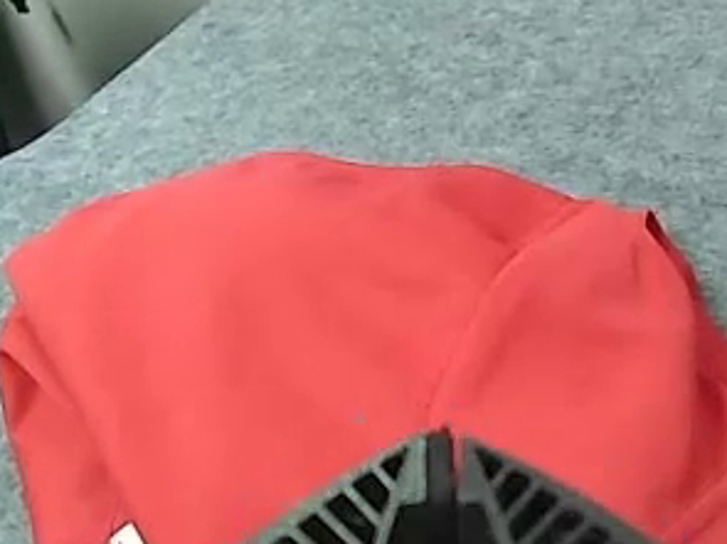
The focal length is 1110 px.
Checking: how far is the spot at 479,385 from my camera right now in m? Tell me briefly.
The depth is 0.261 m.
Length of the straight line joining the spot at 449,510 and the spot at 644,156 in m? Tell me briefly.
I'd say 0.267 m.
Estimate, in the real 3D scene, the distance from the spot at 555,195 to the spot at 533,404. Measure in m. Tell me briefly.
Best guess: 0.090 m.
